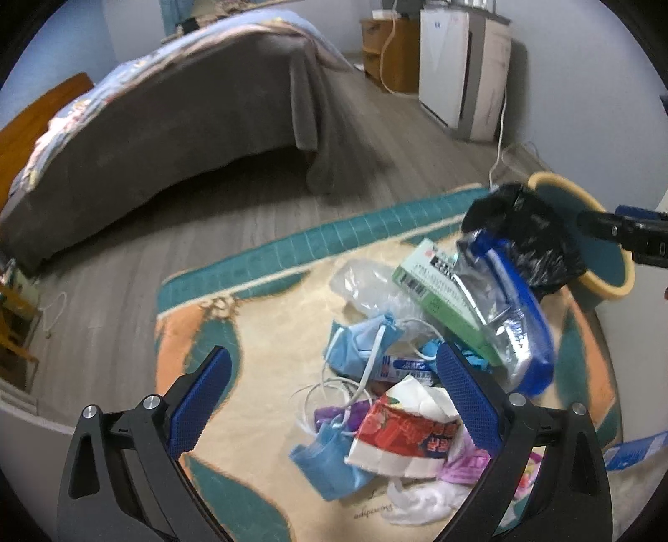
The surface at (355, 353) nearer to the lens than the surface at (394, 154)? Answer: Yes.
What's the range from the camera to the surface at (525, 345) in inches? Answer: Close to 5.8 inches.
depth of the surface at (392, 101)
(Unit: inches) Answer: Somewhere near 44.6 inches.
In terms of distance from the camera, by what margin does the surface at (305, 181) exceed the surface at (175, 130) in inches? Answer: The surface at (305, 181) is 9.3 inches farther back.
